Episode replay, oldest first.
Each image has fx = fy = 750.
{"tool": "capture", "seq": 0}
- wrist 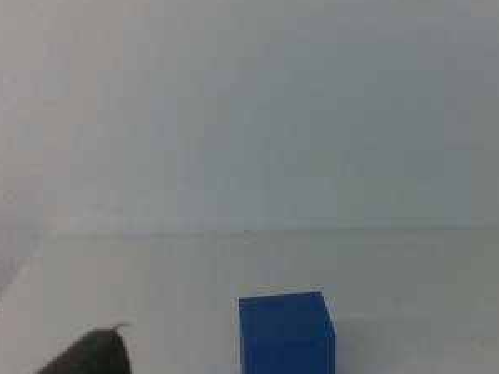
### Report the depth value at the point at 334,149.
about 62.5 centimetres

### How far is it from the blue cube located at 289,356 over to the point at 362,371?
about 7.9 centimetres

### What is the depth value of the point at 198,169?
about 63.9 centimetres

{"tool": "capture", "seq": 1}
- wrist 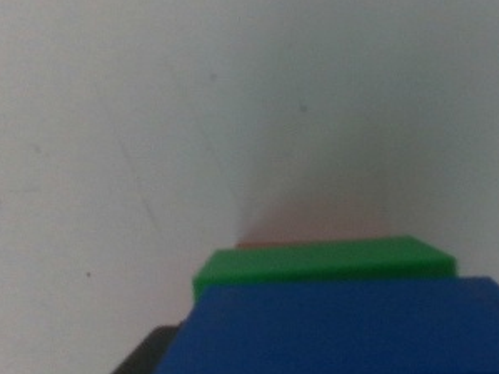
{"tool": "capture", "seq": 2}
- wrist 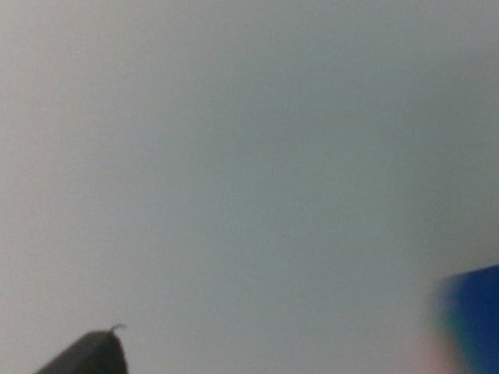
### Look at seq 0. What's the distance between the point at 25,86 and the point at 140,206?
about 13.1 centimetres

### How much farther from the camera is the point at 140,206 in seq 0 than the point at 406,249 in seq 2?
23.7 centimetres

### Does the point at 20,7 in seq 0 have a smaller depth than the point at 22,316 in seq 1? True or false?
false

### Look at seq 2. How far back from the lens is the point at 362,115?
about 44.7 centimetres

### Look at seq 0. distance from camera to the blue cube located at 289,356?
about 40.9 centimetres

